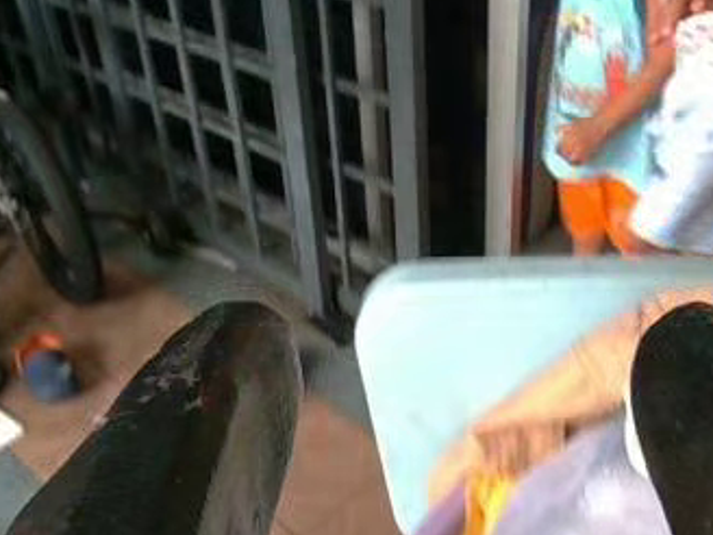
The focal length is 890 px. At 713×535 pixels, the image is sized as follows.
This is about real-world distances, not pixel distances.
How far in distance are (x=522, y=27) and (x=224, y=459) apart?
118.9cm

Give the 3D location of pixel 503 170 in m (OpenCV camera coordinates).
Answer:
(0.218, -0.145, 1.300)

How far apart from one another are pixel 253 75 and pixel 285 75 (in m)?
0.111

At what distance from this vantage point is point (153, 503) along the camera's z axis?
0.065 metres

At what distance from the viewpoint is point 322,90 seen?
52.17 inches

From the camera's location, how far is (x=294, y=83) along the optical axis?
130.9 centimetres

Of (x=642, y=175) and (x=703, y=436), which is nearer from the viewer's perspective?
(x=703, y=436)

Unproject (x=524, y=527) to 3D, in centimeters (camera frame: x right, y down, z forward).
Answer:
(6.5, 9.9, 33.3)

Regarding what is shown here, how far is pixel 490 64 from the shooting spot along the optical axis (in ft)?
4.049

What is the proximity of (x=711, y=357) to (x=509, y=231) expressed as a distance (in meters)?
1.275

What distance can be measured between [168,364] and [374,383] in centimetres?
42.1

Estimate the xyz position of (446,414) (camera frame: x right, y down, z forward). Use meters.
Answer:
(0.051, 0.082, 0.495)

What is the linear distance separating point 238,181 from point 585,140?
650 millimetres

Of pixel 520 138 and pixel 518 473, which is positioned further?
pixel 520 138

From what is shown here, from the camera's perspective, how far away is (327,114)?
133.5cm

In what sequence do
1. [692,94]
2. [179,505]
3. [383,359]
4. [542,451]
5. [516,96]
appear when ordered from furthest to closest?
[516,96]
[692,94]
[383,359]
[542,451]
[179,505]

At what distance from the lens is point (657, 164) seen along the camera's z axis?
1100 mm

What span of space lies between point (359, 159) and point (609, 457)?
1.055m

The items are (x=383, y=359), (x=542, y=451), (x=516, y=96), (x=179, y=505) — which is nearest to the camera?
(x=179, y=505)

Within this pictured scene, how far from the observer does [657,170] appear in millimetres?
1102

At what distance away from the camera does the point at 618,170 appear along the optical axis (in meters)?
1.186

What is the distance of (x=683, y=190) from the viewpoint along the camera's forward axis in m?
1.063
